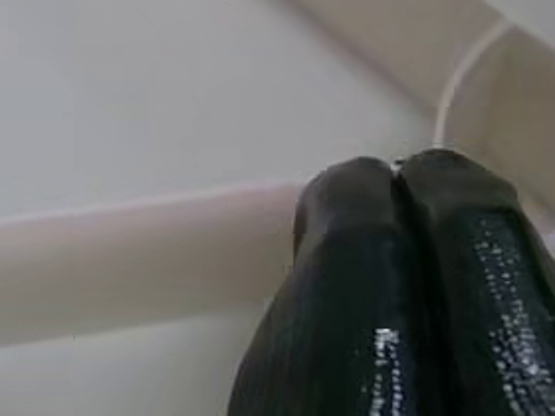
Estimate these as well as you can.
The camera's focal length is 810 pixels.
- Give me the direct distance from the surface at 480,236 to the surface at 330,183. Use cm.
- 2.5 cm
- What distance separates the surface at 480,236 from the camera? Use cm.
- 6.7 cm
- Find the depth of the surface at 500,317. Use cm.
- 6.0 cm
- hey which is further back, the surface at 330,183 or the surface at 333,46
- the surface at 333,46
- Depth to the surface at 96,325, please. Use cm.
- 11.7 cm
